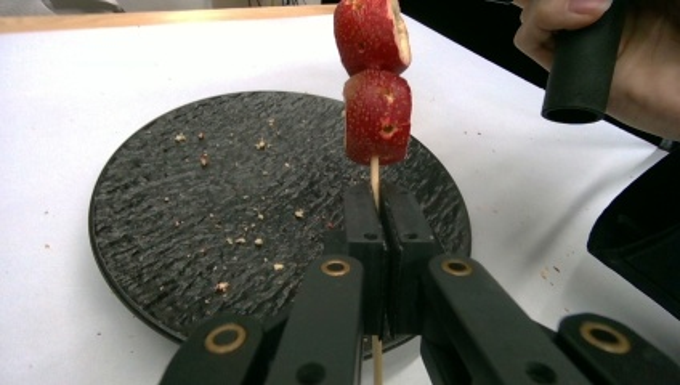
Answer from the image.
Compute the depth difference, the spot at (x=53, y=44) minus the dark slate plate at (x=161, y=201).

~121 mm

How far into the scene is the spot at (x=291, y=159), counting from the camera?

~240 mm

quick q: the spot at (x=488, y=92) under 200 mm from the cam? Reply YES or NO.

NO

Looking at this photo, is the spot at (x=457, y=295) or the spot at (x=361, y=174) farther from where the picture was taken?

the spot at (x=361, y=174)

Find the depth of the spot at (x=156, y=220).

~176 mm

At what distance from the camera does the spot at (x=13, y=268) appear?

~161 mm

